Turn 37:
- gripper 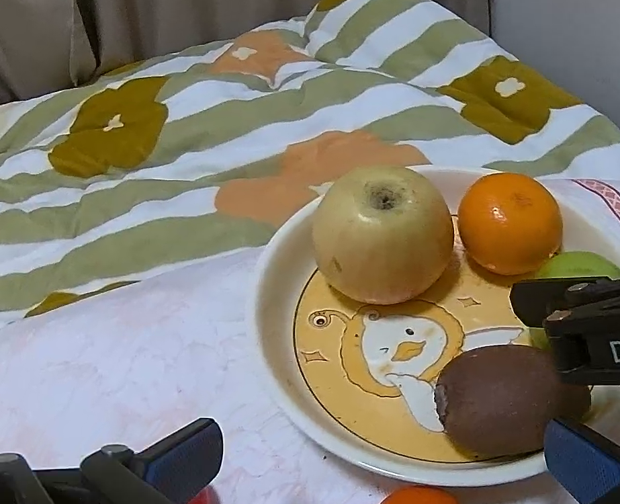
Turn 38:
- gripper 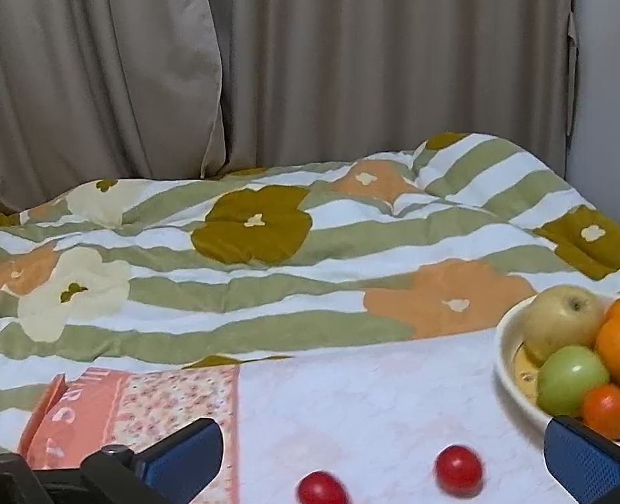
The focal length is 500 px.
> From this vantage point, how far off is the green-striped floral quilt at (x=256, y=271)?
About 928 mm
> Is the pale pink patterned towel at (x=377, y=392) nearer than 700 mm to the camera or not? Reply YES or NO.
YES
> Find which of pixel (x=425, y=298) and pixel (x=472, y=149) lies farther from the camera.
Pixel (x=472, y=149)
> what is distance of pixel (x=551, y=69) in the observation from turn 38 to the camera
About 1310 mm
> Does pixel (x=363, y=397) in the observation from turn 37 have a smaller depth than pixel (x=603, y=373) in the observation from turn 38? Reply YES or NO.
YES
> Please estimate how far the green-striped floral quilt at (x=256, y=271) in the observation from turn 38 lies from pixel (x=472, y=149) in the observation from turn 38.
About 621 mm
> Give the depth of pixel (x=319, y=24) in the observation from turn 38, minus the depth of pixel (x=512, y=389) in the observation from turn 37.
1096 mm
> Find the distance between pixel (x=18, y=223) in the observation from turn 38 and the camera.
About 1331 mm
